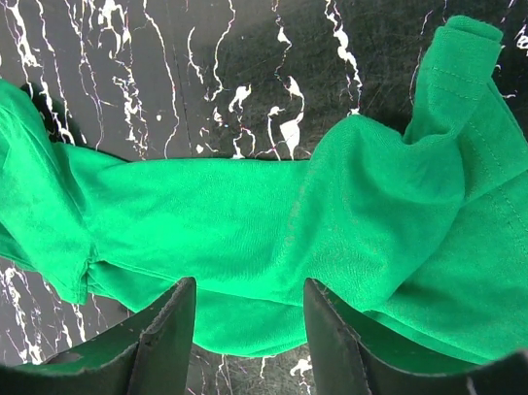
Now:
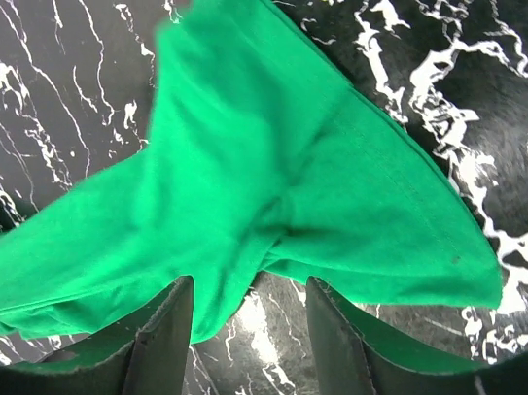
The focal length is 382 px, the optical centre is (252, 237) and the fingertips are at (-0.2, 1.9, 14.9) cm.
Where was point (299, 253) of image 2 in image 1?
[400, 312]
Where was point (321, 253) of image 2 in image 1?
[426, 319]
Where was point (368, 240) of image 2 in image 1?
[487, 319]
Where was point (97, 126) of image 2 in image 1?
[197, 98]
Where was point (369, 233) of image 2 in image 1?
[488, 311]
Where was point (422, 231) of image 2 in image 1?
out of view
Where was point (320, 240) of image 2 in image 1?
[427, 304]
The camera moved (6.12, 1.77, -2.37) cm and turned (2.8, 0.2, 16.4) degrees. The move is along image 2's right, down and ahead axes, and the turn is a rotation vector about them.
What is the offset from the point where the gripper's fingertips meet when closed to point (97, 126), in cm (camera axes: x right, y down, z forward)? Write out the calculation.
Same point in image 1: (197, 98)
Lens distortion: small
With the camera's turn undone = (197, 98) rotated by (-2.8, -0.2, -16.4) degrees = (163, 139)
Shift in x = 163 - 97 = 66 px
Pixels from centre = 163 - 252 = -89 px
Depth = (focal length * move right - pixels from centre * move ahead) / shift = (382 * 6.12 - (-89) * (-2.37)) / 66 = (2337.84 - 210.93) / 66 = 2126.91 / 66 = 32.2 cm
Right of the camera = (x - centre x) * depth / focal length = (97 - 252) * 32.2 / 382 = -13.1 cm
Down from the camera = (y - centre y) * depth / focal length = (126 - 237) * 32.2 / 382 = -9.4 cm
From the fingertips = (right, down, depth) - fingertips = (-13.1, -9.4, 32.2) - (-0.2, 1.9, 14.9) = (-12.9, -11.3, 17.3) cm
If I closed now, would that point be between the fingertips? no
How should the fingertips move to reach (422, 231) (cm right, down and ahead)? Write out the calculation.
Same point in image 1: out of view, so can't triangulate
Depth by eye: about 22.8 cm
Right of the camera = (x - centre x) * depth / focal length = (422 - 252) * 22.8 / 382 = 10.1 cm
Down from the camera = (y - centre y) * depth / focal length = (231 - 237) * 22.8 / 382 = -0.4 cm
From the fingertips = (right, down, depth) - fingertips = (10.1, -0.4, 22.8) - (-0.2, 1.9, 14.9) = (10.3, -2.3, 7.9) cm
If I closed now, would that point be between the fingertips? no
